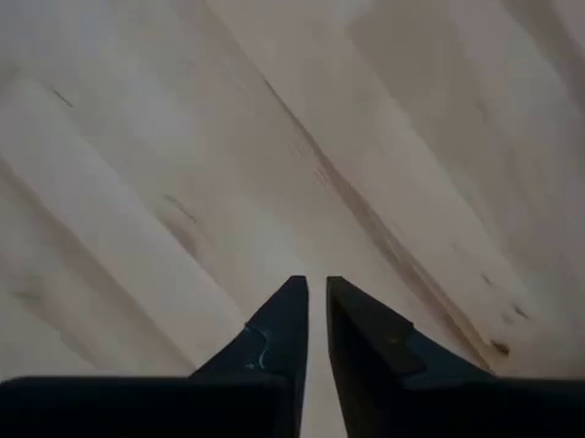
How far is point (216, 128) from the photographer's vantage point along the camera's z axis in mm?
207

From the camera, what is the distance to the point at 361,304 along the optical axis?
0.083 m

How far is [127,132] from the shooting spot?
204 millimetres

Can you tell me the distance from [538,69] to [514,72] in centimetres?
1.3

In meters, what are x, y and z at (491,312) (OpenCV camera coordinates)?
(0.120, 0.056, 0.242)

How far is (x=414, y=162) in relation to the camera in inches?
8.62

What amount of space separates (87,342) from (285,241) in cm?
13.3

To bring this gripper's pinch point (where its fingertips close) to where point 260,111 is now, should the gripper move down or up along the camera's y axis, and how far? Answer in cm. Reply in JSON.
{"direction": "up", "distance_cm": 7.6}

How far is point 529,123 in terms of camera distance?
219 millimetres

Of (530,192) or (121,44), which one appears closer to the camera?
(121,44)

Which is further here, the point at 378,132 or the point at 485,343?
the point at 485,343

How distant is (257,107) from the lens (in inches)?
8.12

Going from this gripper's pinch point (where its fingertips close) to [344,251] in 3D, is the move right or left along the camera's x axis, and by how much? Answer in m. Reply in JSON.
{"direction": "right", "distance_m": 0.023}

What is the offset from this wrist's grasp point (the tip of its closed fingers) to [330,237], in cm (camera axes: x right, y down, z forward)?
(1.5, -0.9, 11.5)

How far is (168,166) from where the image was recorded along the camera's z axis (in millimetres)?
209

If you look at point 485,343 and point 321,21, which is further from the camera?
point 485,343

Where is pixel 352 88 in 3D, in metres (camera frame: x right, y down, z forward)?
(0.031, -0.068, 0.208)

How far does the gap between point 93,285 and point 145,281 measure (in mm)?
30

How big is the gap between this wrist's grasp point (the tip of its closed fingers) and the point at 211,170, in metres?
0.122

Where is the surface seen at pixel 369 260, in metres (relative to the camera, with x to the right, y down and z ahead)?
(0.044, 0.024, 0.229)

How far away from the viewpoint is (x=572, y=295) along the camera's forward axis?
0.800ft

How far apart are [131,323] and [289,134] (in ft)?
0.466

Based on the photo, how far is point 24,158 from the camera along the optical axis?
202mm

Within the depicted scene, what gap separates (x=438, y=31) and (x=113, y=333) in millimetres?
245

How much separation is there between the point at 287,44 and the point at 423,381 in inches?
7.33
